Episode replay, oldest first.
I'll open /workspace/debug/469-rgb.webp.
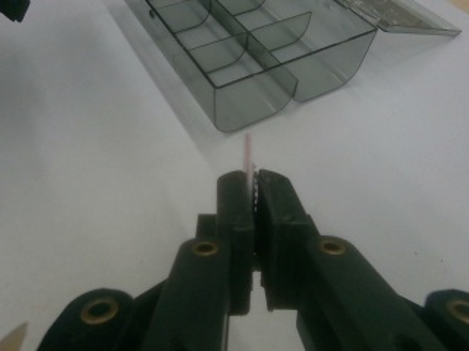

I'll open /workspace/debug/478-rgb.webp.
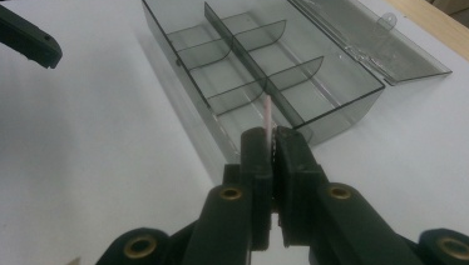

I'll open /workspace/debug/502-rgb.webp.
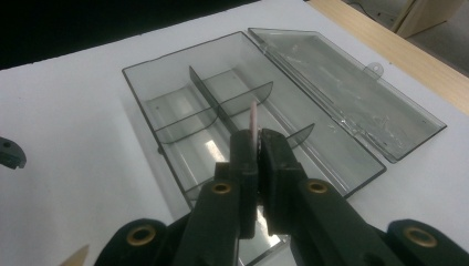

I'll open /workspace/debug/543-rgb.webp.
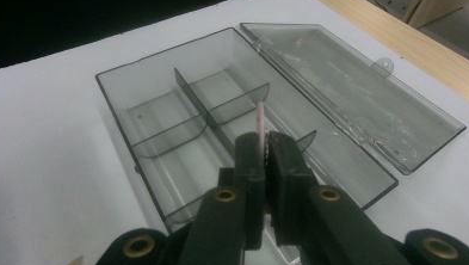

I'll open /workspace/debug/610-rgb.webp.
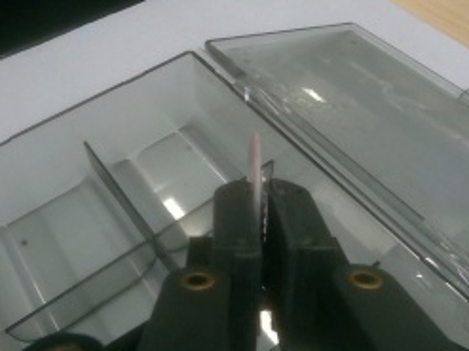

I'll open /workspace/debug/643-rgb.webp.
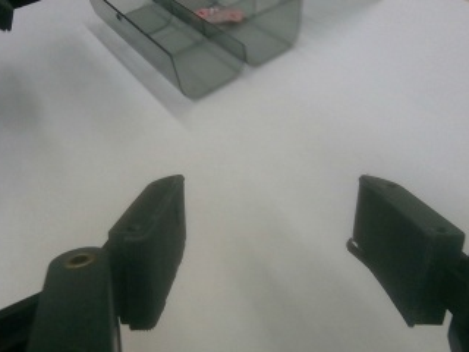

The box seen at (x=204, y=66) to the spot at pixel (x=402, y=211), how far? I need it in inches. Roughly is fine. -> approximately 8 inches
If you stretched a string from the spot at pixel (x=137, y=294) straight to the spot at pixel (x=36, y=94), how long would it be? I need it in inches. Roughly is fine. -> approximately 11 inches
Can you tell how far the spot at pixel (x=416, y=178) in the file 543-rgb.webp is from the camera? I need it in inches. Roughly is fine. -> approximately 8 inches
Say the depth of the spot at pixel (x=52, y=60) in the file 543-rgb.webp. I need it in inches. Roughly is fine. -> approximately 11 inches
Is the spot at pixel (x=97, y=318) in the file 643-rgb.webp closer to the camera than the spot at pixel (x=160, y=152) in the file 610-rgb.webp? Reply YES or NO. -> YES
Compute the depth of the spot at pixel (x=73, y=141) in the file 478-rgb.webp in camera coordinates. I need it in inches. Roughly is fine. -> approximately 8 inches
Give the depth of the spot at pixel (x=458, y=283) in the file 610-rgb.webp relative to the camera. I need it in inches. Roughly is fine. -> approximately 5 inches
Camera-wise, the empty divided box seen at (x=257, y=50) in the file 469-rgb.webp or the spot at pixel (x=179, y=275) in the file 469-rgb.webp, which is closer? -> the spot at pixel (x=179, y=275) in the file 469-rgb.webp
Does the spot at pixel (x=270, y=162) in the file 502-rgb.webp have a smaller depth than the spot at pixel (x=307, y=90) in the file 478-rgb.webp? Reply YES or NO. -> YES
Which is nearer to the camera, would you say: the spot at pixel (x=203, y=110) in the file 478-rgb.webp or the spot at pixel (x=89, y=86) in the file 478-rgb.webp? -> the spot at pixel (x=203, y=110) in the file 478-rgb.webp
